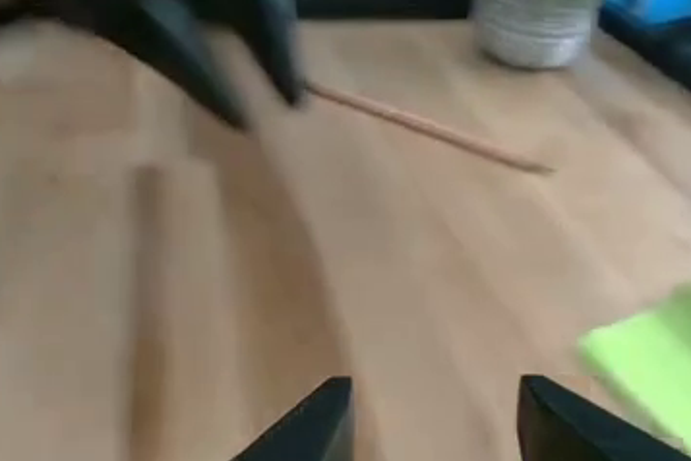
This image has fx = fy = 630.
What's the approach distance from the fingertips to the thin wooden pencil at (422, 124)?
about 32.0 centimeters

